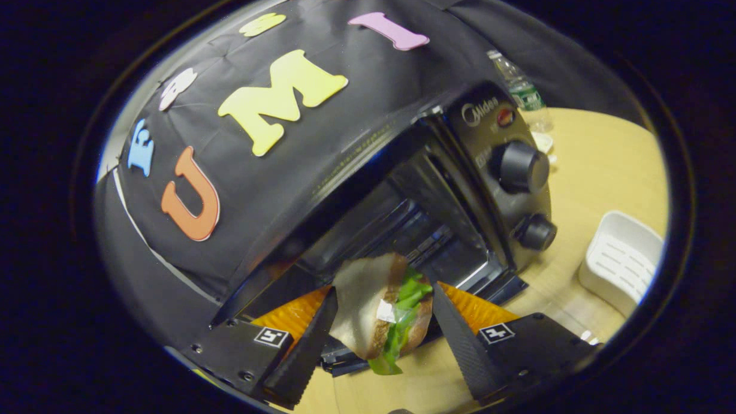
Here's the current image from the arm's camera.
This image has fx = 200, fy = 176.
the black electric oven near <469, 189> distance from lens = 10.1 centimetres
the surface at <284, 337> to the surface at <529, 287> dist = 20.3 centimetres
depth order the surface at <503, 132> vs the surface at <368, 309> - farther = the surface at <368, 309>
the surface at <513, 205> z distance from camera = 10.5 centimetres
